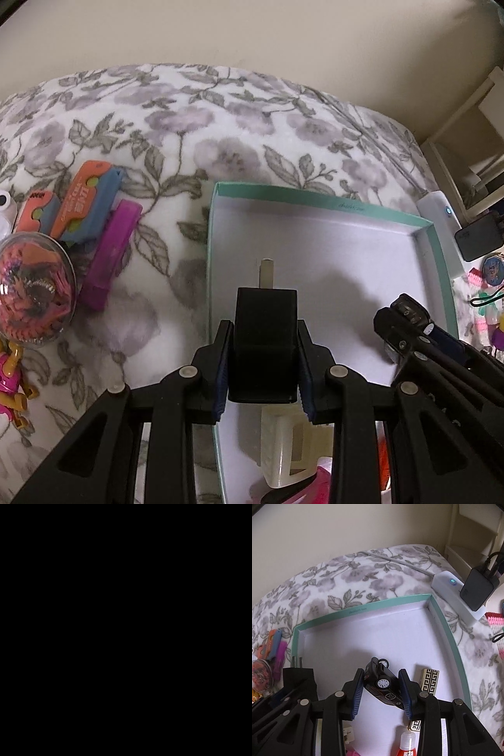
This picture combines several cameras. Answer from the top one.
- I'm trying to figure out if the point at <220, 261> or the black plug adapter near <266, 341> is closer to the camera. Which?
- the black plug adapter near <266, 341>
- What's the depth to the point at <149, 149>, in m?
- around 0.184 metres
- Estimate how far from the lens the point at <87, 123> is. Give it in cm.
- around 18.3 centimetres
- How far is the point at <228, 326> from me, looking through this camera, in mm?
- around 107 millimetres
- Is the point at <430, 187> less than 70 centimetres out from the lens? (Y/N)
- Y
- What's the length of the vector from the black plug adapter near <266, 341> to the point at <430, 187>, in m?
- around 0.374 metres
